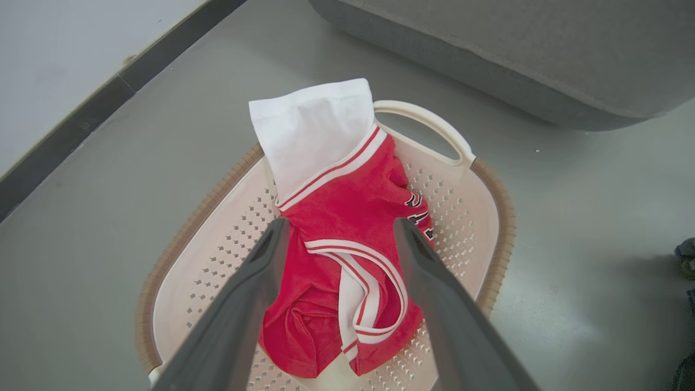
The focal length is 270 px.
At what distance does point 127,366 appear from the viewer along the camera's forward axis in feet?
1.098

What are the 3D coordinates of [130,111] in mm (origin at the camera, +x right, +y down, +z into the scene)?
(-425, -151, 501)

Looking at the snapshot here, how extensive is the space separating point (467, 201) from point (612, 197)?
1.133ft

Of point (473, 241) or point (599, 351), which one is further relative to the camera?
point (599, 351)

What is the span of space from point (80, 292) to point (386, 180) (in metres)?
0.482

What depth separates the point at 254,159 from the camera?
26.8 centimetres

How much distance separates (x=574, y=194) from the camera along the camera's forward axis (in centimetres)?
40.6

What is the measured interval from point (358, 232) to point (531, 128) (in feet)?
1.213

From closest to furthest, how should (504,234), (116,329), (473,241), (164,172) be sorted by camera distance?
(504,234) < (473,241) < (116,329) < (164,172)

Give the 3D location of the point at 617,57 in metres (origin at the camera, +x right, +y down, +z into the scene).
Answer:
(0.275, -0.134, 0.254)

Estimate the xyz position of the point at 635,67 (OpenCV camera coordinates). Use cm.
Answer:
(29.4, -12.4, 25.2)

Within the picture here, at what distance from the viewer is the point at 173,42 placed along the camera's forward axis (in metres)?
0.533

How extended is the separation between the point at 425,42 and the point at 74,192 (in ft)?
2.064

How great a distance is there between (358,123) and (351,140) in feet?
0.064

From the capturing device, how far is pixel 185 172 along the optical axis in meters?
0.444

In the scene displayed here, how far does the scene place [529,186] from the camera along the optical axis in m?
0.414

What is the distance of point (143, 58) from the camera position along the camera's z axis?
50.2 cm

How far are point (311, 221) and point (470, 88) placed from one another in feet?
1.271

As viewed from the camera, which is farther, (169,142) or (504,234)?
(169,142)

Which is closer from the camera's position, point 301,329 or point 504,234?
point 504,234

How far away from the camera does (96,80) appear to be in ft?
1.496

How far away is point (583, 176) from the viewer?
16.41 inches

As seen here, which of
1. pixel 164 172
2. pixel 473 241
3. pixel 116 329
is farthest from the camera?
pixel 164 172
